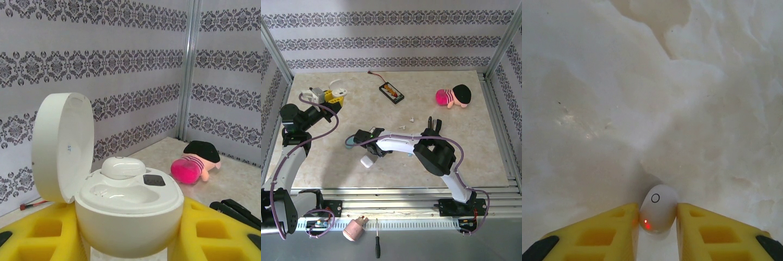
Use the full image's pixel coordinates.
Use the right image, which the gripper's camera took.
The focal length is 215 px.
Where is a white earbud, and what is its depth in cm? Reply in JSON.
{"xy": [657, 208], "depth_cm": 9.1}
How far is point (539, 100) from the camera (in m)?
0.07
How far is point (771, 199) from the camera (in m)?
0.16
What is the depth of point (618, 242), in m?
0.06
